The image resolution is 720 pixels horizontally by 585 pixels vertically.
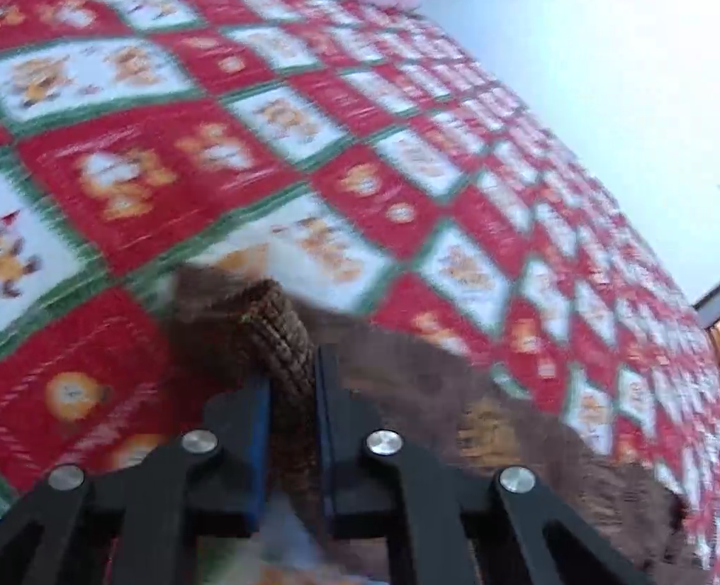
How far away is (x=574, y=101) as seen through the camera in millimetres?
1625

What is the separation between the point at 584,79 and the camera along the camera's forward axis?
155.8cm

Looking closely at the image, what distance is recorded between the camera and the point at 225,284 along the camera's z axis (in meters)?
0.18

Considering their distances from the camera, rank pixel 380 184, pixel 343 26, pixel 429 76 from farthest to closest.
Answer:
pixel 429 76 → pixel 343 26 → pixel 380 184

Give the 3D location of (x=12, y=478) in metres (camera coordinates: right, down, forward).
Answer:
(-0.102, 0.062, 0.092)

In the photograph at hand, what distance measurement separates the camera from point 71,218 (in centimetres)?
15.3

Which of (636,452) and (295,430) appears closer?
(295,430)

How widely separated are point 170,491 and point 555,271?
0.47 m

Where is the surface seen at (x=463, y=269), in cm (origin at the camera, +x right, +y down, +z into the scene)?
(8.0, -1.7, 32.5)

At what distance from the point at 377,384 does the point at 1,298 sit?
6.55 inches

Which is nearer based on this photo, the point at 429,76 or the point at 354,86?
the point at 354,86

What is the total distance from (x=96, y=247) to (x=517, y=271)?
13.48 inches

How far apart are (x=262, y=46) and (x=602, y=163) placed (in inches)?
73.26

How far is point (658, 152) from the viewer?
5.189 feet

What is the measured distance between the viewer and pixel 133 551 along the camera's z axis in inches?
1.86

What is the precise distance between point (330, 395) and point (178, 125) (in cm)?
20.8

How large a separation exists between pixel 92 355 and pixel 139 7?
0.33 meters

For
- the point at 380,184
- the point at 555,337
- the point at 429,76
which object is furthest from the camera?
the point at 429,76

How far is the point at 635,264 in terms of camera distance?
777 mm

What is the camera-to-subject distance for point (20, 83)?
0.17m

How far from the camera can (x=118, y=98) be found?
0.683ft

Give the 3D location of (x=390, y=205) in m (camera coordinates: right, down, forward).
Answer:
(0.023, -0.064, 0.316)

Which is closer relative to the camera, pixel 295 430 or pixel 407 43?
pixel 295 430
